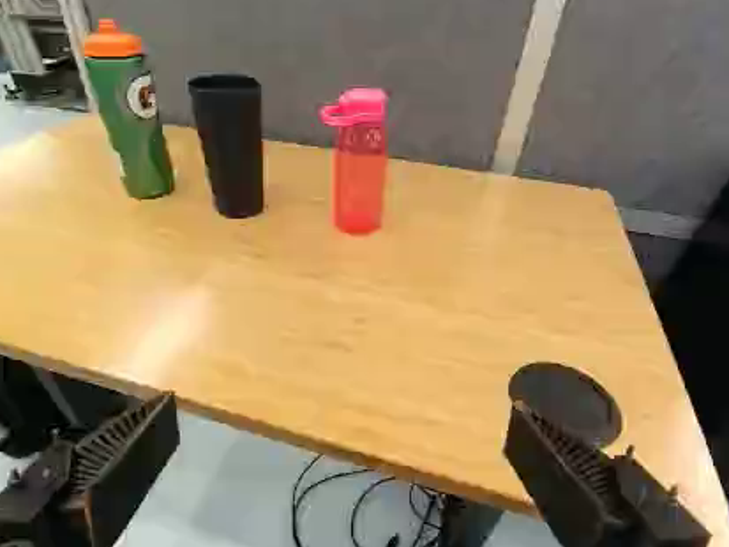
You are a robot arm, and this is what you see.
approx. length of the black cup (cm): 18.5
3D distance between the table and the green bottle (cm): 34.8
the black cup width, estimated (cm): 7.6
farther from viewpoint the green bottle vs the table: green bottle
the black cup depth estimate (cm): 53.3
